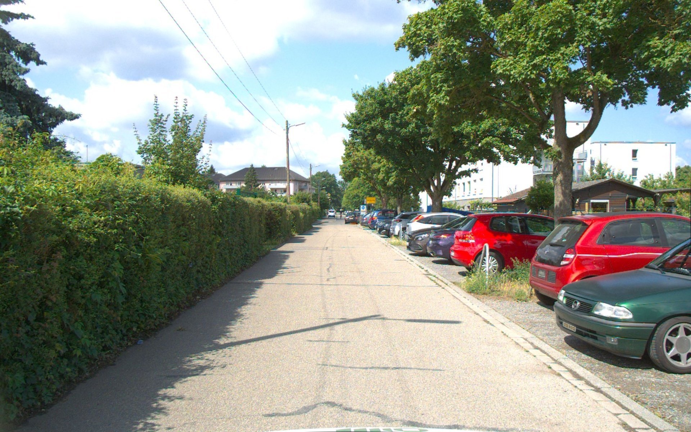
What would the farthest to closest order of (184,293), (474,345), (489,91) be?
(489,91)
(184,293)
(474,345)

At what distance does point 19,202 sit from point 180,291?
487cm

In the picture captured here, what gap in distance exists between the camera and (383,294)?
35.2ft

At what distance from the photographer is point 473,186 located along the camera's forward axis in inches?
3045

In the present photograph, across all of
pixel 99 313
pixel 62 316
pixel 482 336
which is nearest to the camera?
pixel 62 316

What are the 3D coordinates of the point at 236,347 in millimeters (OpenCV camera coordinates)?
(-1275, 1431, 6482)

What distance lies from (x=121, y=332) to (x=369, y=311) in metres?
3.78

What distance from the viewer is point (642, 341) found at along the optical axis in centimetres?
574

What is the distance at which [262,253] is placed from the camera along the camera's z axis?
1835 cm

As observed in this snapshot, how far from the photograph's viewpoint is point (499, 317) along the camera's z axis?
8556 millimetres

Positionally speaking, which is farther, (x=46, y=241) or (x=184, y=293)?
(x=184, y=293)

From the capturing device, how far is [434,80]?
11.1 meters

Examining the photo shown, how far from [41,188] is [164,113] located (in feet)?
27.9

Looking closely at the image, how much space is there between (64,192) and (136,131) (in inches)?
310

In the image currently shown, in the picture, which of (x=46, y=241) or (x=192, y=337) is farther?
(x=192, y=337)

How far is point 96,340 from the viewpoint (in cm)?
552

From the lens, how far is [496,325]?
794cm

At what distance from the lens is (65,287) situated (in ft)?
16.1

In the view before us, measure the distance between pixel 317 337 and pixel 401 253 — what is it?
45.2 feet

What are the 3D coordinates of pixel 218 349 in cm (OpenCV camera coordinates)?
(-148, 146, 650)

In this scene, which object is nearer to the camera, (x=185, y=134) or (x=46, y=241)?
(x=46, y=241)

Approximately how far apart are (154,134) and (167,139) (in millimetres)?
258

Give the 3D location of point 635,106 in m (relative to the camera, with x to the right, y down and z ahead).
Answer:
(6.34, -2.27, 12.97)
